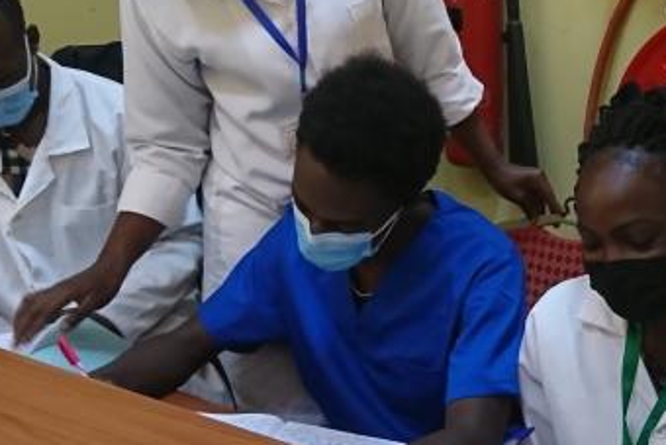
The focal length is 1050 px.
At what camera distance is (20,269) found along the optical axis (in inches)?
80.2

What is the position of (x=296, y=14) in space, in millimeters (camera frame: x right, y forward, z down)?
(-53, 1631, -317)

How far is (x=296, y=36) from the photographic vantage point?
163 centimetres

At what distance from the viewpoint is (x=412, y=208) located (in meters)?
1.47

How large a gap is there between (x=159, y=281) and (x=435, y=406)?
24.7 inches

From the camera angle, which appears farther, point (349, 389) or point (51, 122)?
point (51, 122)

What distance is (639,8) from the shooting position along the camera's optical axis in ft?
7.61

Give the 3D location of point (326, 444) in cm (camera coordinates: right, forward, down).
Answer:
(-1, 133, 28)

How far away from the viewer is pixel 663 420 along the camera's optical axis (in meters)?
1.20

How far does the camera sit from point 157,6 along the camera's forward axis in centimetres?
166

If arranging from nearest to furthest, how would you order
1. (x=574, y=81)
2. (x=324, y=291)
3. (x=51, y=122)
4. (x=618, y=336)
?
(x=618, y=336)
(x=324, y=291)
(x=51, y=122)
(x=574, y=81)

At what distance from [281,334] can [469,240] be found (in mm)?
323

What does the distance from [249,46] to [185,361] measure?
1.58 ft

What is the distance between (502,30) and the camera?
2.50m

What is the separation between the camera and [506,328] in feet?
4.53

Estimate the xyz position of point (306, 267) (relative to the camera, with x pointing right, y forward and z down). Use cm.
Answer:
(-4, 152, 6)

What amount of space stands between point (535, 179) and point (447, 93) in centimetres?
21

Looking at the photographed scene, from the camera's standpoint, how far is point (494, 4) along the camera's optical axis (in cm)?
247

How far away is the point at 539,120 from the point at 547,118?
2cm

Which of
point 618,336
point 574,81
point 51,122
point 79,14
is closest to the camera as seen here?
point 618,336

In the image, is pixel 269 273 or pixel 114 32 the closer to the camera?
pixel 269 273

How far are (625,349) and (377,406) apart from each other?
0.40 metres
